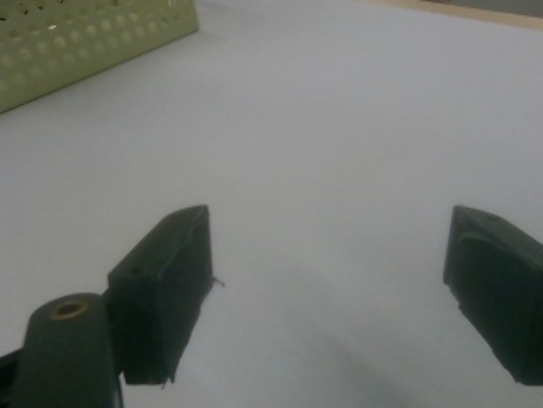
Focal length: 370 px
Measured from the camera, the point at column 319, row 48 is 0.355 m away.
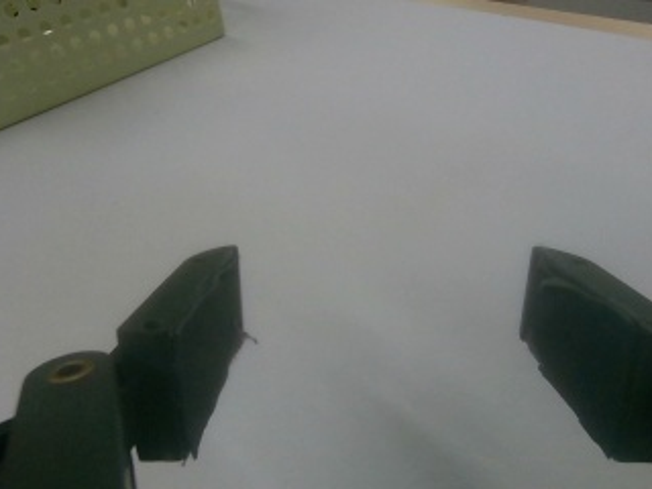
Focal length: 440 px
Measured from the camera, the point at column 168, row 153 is 0.284 m away.
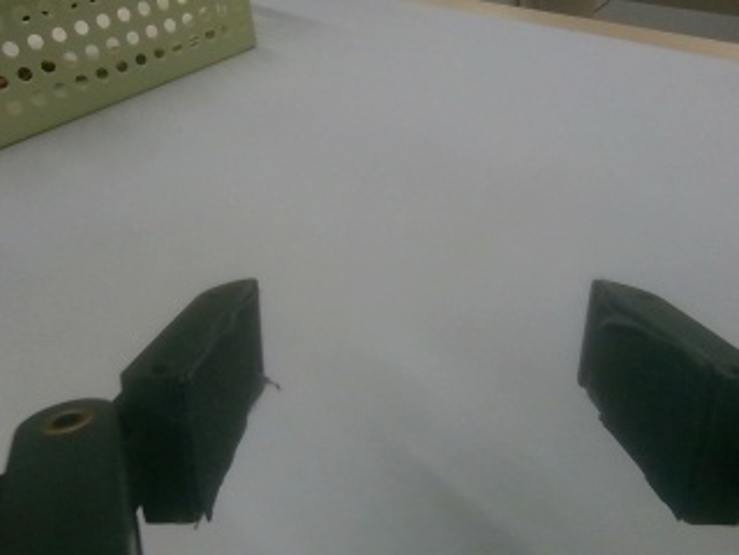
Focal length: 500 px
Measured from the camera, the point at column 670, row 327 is 0.076 m away.
